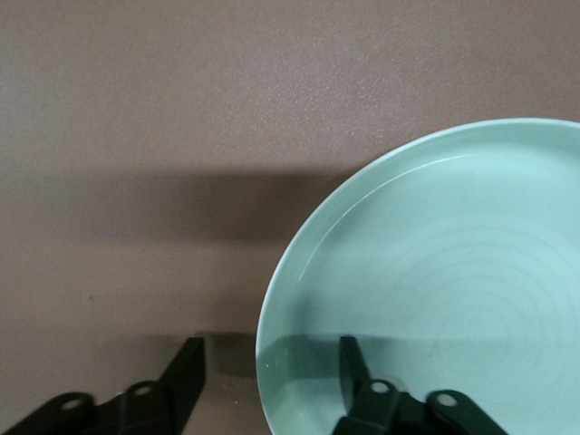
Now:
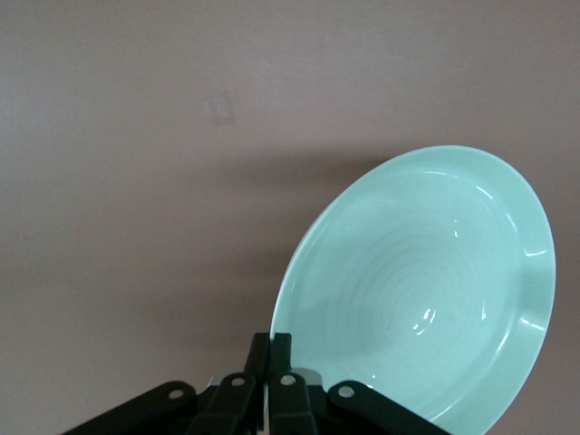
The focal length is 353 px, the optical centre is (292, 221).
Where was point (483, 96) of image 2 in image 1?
out of view
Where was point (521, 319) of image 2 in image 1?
out of view
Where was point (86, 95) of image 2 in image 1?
out of view
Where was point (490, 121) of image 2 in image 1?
out of view
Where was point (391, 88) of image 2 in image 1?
out of view
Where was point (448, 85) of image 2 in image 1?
out of view
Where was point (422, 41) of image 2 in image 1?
out of view
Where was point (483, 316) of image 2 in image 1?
out of view
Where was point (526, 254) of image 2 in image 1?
out of view
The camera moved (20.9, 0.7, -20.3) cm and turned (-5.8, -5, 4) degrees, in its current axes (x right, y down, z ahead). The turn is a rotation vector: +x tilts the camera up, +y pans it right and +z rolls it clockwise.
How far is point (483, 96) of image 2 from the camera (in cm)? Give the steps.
Match in image 1: out of view, so can't triangulate
Depth ≈ 28.1 cm
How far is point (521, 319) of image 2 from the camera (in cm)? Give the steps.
Match in image 1: out of view, so can't triangulate
Depth ≈ 21.0 cm
